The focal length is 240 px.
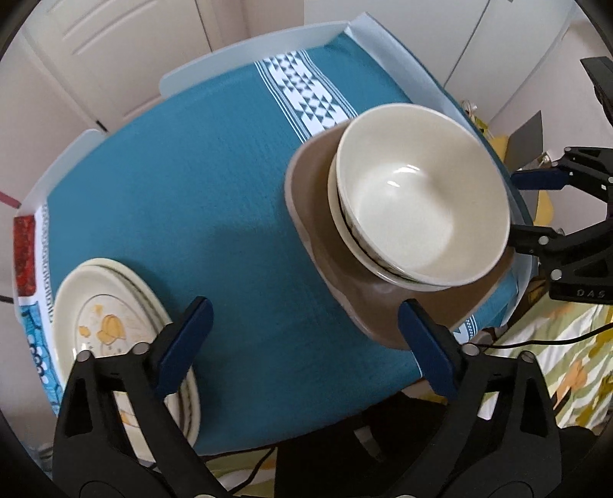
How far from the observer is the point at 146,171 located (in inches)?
8.23

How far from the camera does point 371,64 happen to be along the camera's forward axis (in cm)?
24.0

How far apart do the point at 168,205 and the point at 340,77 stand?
0.804 feet

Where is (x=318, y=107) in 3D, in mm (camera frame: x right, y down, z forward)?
(16, -143, 225)

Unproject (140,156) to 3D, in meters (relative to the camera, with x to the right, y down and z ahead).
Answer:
(-0.189, -0.096, 0.214)

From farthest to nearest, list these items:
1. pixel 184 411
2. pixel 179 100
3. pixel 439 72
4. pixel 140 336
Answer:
pixel 439 72
pixel 179 100
pixel 140 336
pixel 184 411

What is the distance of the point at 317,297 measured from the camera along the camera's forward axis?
7.08 inches

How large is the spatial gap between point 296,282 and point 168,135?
0.714ft

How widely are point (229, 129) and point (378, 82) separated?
0.620ft

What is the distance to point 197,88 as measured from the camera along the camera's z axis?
237 mm

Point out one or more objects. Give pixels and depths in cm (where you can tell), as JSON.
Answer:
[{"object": "brown handled dish", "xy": [318, 238]}, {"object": "teal tablecloth", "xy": [199, 199], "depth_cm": 20.1}]

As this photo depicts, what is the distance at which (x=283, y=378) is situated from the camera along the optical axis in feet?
0.537

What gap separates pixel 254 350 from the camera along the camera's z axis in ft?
0.555

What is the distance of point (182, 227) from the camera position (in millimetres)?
194

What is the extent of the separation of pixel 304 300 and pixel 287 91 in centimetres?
22.4

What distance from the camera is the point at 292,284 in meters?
0.182

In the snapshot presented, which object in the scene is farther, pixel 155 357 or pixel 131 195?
pixel 131 195

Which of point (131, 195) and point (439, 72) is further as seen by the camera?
point (439, 72)
